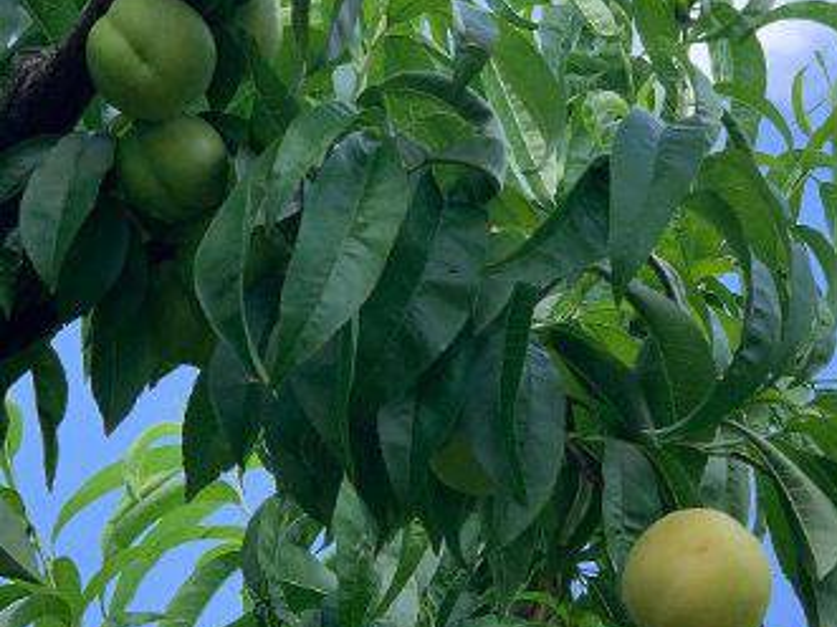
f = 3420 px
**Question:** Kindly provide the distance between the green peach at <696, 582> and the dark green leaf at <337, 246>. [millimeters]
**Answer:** ~228 mm

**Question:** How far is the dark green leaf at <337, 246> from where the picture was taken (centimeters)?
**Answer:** ~140.7 cm

